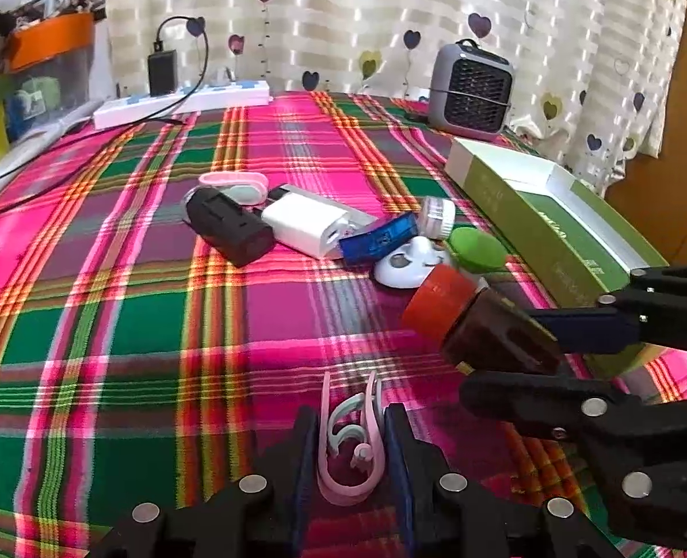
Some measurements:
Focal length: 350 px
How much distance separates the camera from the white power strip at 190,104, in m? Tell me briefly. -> Its depth is about 0.413 m.
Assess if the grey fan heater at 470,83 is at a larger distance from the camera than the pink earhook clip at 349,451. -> yes
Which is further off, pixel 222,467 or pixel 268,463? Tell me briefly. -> Pixel 222,467.
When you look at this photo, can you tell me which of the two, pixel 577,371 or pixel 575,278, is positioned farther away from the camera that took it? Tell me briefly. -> The more distant is pixel 575,278.
